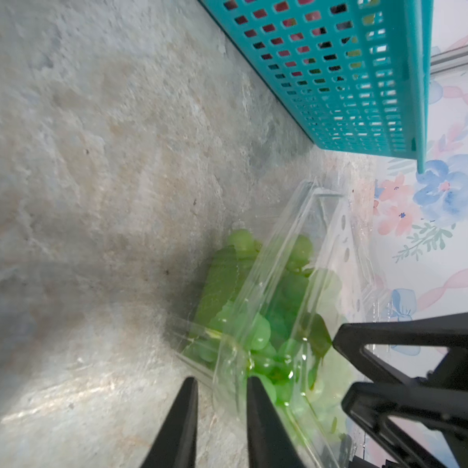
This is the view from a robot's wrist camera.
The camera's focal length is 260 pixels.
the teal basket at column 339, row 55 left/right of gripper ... Right
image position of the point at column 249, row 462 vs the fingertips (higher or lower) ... Lower
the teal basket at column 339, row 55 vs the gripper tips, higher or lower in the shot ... Higher
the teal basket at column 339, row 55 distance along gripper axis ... 0.126 m
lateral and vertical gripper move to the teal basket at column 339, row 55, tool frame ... Right by 0.070 m; up by 0.109 m
